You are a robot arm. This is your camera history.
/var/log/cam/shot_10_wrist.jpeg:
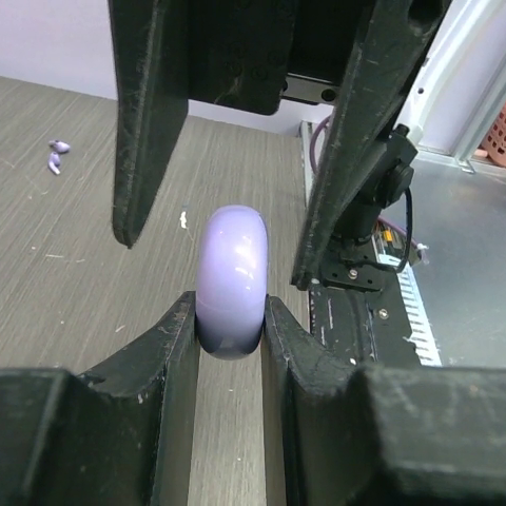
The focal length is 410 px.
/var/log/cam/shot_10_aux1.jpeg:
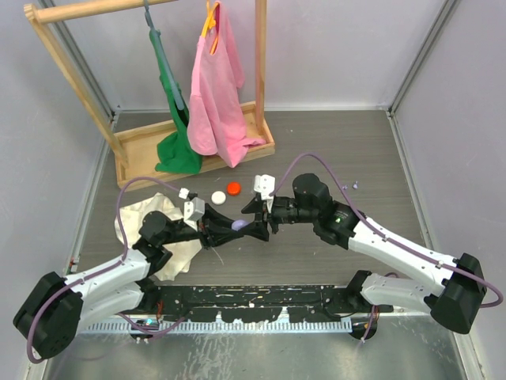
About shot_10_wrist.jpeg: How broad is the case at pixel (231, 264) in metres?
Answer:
Approx. 0.020m
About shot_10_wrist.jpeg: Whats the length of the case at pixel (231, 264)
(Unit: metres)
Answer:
Approx. 0.046m
